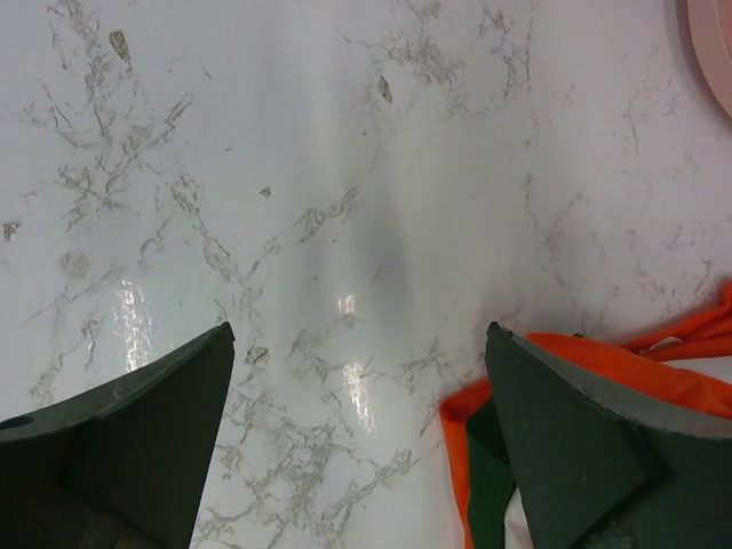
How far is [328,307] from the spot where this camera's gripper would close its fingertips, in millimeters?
83

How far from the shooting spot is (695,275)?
0.860 ft

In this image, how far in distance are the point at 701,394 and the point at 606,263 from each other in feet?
0.27

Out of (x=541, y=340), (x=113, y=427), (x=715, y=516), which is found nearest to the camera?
(x=715, y=516)

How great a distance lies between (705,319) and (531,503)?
0.703 ft

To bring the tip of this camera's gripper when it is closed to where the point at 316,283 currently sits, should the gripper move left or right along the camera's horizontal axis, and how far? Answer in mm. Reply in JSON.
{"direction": "left", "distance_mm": 22}

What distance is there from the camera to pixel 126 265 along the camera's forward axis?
21.4 cm

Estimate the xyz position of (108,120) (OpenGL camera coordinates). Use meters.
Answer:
(-0.121, 0.073, -0.210)

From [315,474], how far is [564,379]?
0.570 ft

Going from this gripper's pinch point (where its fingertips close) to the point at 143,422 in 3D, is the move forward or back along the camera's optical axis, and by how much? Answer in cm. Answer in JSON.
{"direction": "back", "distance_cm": 6.0}

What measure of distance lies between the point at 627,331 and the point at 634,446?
21.9cm

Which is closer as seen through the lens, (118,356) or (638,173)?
(118,356)

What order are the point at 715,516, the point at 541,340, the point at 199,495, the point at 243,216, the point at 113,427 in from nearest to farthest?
the point at 715,516 → the point at 113,427 → the point at 199,495 → the point at 541,340 → the point at 243,216

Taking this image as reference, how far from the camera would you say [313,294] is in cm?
22.8

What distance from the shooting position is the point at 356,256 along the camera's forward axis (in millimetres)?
231

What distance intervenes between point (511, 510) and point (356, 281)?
0.14 meters

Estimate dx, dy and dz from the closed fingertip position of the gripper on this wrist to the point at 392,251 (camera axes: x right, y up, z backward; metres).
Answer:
(0.017, 0.034, -0.085)

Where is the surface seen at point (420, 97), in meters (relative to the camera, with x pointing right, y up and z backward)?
(0.029, 0.092, -0.232)

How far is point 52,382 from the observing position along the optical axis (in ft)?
0.69

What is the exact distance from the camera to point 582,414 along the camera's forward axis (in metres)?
0.08

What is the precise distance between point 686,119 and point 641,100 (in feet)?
0.10

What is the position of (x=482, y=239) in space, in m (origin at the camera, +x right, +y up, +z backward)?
(0.064, 0.019, -0.241)

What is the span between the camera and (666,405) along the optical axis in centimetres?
8.3

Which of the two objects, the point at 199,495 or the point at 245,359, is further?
the point at 245,359

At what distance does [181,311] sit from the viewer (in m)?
0.22

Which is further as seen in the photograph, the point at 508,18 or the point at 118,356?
the point at 508,18

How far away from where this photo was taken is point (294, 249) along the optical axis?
0.23 meters
